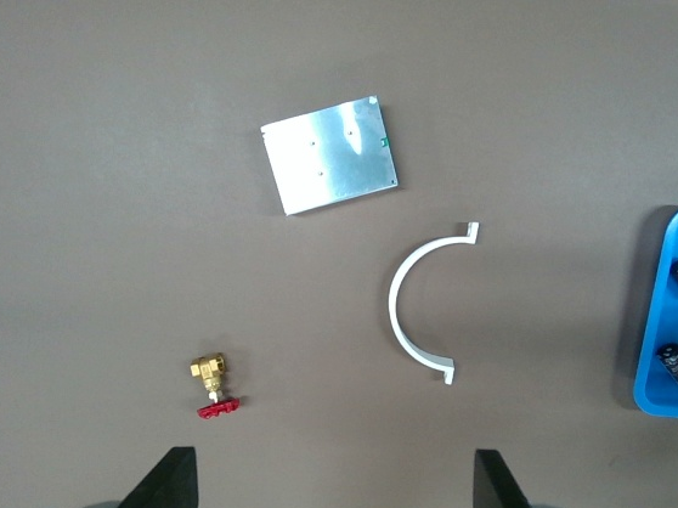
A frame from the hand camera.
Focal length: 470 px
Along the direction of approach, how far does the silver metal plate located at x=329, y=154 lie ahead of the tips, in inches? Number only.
14.5
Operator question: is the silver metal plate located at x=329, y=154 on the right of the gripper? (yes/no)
No
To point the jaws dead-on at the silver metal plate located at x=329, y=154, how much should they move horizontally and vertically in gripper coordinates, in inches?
left 1.1; up 7.3
